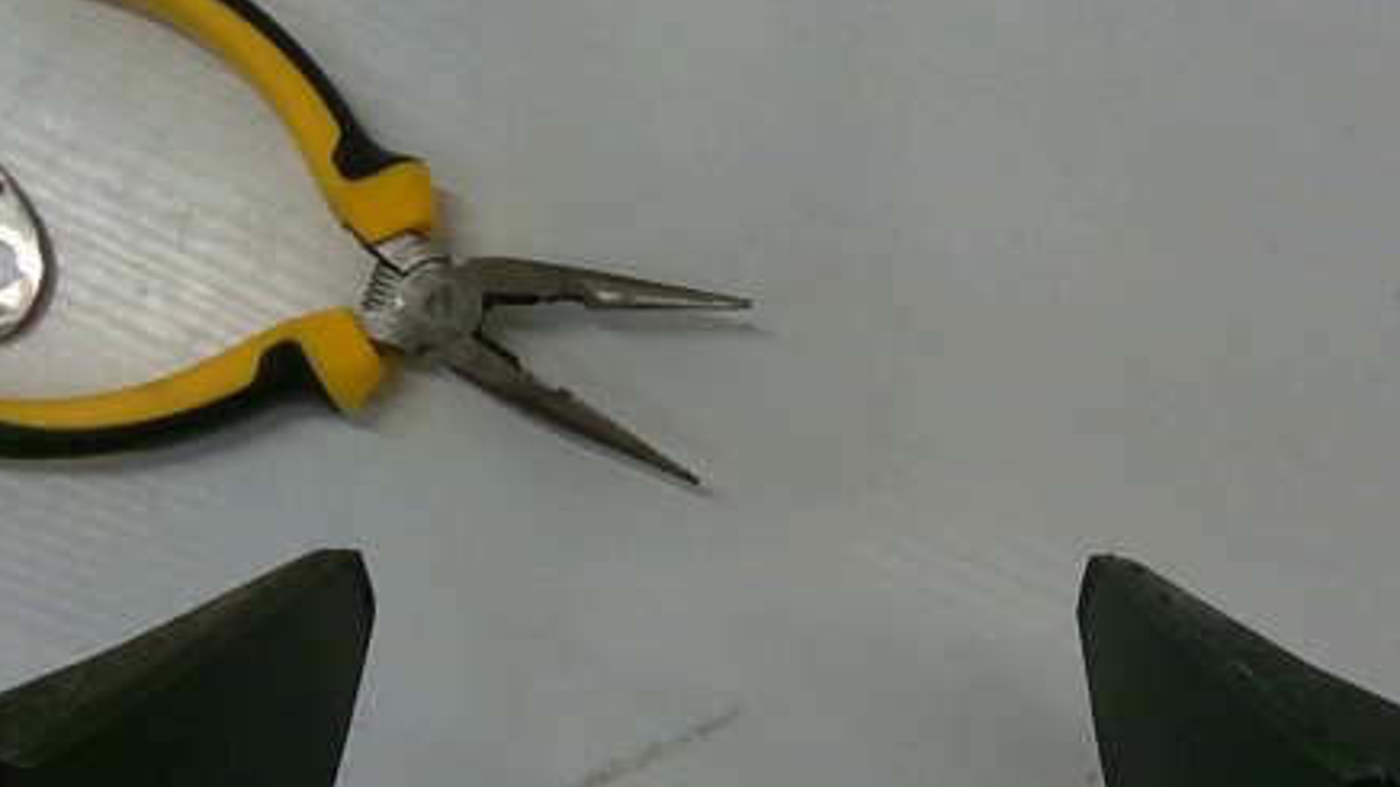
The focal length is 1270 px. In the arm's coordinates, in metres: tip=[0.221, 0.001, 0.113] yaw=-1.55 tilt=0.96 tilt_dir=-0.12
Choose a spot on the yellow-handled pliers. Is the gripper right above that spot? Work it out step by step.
Yellow-handled pliers: pixel (428, 303)
Spot straight below the gripper: (638, 557)
Gap right in the picture ~ -0.041 m
Gap up in the picture ~ 0.048 m
Picture right, in the arm's axes = (cos(yaw), sin(yaw)) = (cos(-1.55), sin(-1.55)) = (0.021, -1.000)
Picture up, in the arm's axes = (-sin(yaw), cos(yaw)) = (1.000, 0.021)
Move = gap right * picture right + gap up * picture up = -0.041 * (0.021, -1.000) + 0.048 * (1.000, 0.021) = (0.047, 0.042) m
New position = tip + move = (0.221, 0.001) + (0.047, 0.042) = (0.268, 0.043) m
Distance to move = sqrt(0.047**2 + 0.042**2) = 0.063 m
Lined up (within 0.02 m)? 0.063 >= 0.02, so no
